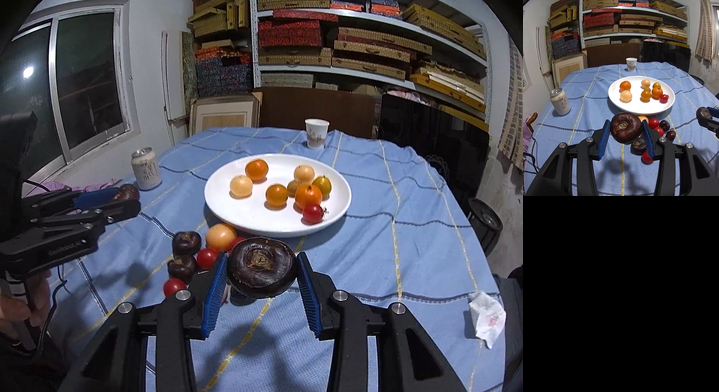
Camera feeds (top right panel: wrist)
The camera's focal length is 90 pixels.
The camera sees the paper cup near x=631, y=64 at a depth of 57.1 centimetres.
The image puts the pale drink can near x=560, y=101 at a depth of 27.0 centimetres.
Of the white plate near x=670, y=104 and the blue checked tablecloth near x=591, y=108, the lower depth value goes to the white plate.
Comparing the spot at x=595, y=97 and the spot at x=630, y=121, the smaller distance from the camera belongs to the spot at x=630, y=121.
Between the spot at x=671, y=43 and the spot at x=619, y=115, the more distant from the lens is the spot at x=671, y=43.
